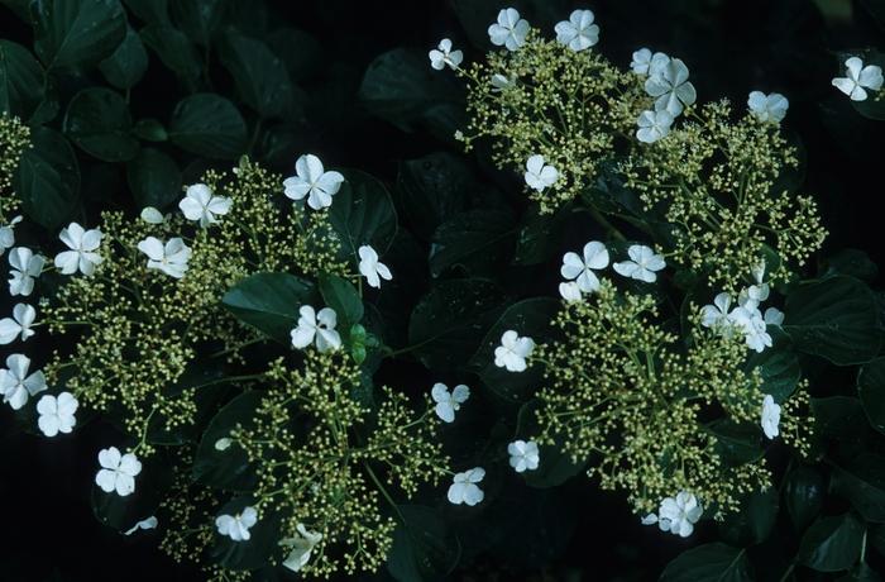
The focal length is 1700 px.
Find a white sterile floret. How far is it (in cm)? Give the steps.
Pixel: (312, 182)
Opposite edges: (291, 176), (336, 192)
Apparent size = √((336 − 291)² + (192 − 176)²) = 48 px
True size ≈ 2.6 cm
Distance = focal length × true size / apparent size = 1700 × 2.6 / 48 = 92.1 cm
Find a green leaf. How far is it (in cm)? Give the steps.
Pixel: (835, 320)
Opposite edges: (787, 297), (880, 342)
Apparent size = √((880 − 787)² + (342 − 297)²) = 103 px
True size ≈ 5.6 cm
Distance = focal length × true size / apparent size = 1700 × 5.6 / 103 = 92.4 cm
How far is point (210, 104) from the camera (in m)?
1.06
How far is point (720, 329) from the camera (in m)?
0.86
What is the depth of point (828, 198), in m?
1.02
